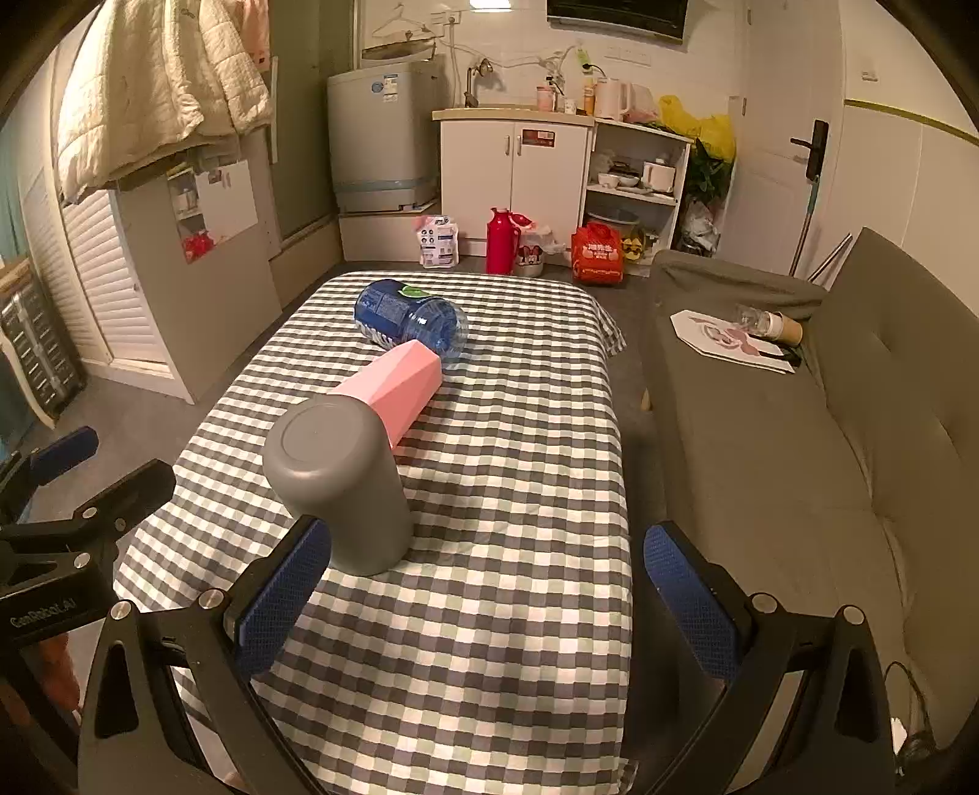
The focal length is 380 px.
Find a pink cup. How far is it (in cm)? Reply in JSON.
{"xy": [401, 388], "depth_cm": 27.3}
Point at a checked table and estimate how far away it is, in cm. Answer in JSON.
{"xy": [521, 489], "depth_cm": 27.0}
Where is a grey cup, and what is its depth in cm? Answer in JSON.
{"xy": [343, 480], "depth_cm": 16.0}
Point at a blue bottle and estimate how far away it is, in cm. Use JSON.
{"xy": [406, 318], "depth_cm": 32.9}
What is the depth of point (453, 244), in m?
1.718
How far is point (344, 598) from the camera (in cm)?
20.5
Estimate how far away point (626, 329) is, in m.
1.396
